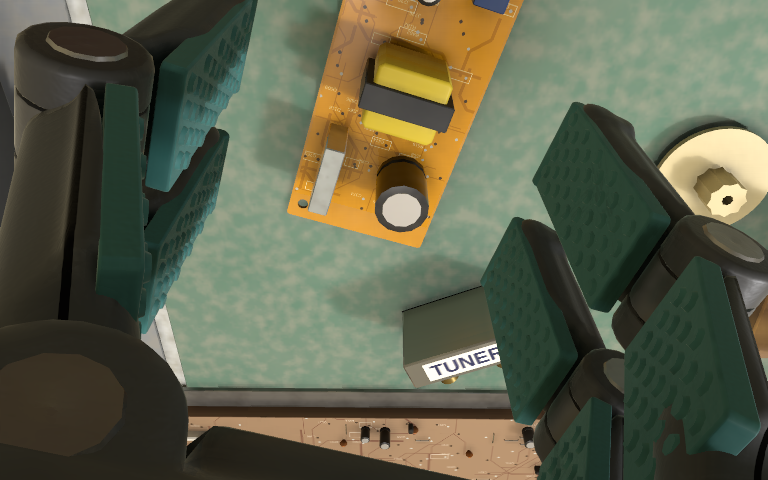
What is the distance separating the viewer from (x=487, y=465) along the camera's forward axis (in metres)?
0.373

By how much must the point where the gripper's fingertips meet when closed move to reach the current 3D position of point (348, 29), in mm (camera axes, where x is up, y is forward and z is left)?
(70, 112, 13)

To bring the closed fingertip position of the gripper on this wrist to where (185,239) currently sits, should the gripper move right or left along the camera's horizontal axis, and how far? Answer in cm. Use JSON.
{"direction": "left", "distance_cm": 3.7}

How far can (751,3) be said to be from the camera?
0.772 feet

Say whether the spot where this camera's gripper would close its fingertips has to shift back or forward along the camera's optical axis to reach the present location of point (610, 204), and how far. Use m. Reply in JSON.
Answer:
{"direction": "back", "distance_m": 0.022}

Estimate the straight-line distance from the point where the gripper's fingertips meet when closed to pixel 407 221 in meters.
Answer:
0.129

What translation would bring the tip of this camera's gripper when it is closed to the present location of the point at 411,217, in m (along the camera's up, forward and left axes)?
(-0.001, 0.127, -0.011)

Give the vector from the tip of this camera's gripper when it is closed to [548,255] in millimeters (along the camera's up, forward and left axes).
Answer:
(-14, 8, -36)

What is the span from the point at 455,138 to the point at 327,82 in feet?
0.190

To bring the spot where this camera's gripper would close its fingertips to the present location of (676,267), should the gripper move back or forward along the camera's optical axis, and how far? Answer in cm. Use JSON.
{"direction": "back", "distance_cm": 3.6}

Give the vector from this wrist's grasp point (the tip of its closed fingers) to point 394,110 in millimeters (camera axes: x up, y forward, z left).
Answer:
(36, 101, -4)

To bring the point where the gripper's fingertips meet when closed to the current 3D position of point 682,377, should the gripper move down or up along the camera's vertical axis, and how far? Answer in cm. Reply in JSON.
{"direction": "down", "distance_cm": 2.6}

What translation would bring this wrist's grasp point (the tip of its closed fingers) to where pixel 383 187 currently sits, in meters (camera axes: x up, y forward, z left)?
(0.010, 0.125, 0.000)

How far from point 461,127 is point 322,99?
5.8cm

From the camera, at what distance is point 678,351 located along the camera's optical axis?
0.077 meters

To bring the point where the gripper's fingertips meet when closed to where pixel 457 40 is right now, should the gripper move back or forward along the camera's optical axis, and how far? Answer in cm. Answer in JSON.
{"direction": "forward", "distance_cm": 11.4}

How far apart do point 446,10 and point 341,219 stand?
0.335ft

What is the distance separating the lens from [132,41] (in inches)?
3.29

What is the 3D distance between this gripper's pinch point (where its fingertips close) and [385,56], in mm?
114

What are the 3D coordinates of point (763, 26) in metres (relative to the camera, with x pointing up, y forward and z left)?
(0.081, 0.240, -0.144)
